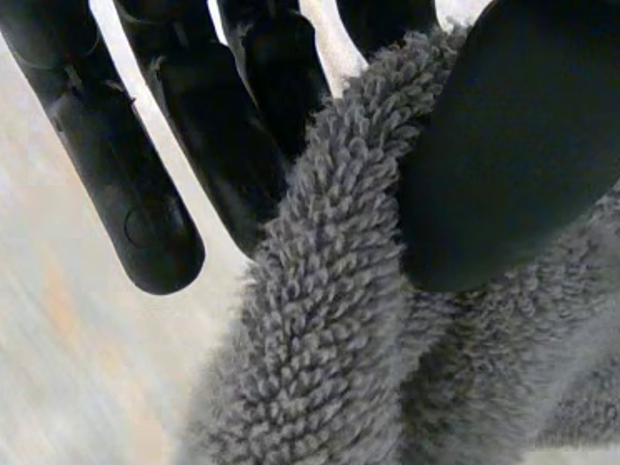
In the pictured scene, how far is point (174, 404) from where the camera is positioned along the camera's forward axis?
58.7 centimetres

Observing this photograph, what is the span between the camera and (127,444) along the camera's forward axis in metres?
0.574

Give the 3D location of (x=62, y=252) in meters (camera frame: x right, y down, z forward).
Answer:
(-0.236, 0.020, 0.640)

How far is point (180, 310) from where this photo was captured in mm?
621

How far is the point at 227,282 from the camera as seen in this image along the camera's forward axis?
24.83 inches

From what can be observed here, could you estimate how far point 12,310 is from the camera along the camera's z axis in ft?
2.028

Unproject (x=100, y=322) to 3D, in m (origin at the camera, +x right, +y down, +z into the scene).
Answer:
(-0.193, 0.084, 0.615)

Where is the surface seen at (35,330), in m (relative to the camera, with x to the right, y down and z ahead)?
(-0.251, 0.091, 0.612)

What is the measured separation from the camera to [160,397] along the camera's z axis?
1.934 ft

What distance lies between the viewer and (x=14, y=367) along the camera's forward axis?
59.9 centimetres

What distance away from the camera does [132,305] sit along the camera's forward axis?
62.1 centimetres

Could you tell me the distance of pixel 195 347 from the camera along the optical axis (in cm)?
60.7
